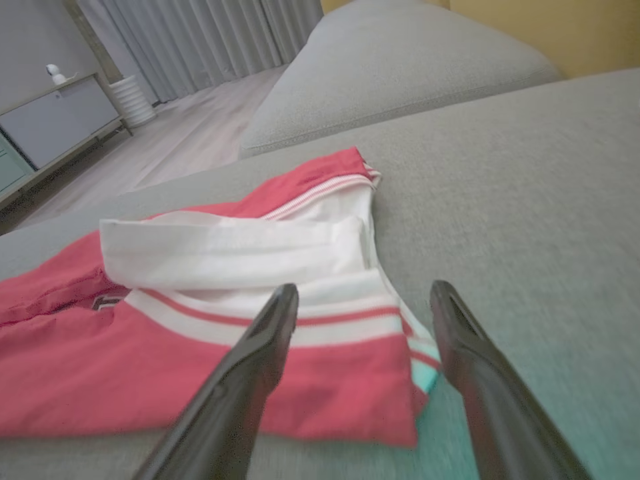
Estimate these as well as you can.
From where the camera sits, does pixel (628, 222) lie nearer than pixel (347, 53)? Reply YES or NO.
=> YES
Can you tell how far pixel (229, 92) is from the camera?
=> approx. 3088 millimetres
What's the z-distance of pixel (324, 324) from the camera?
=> approx. 140 millimetres
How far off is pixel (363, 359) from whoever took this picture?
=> approx. 122 millimetres
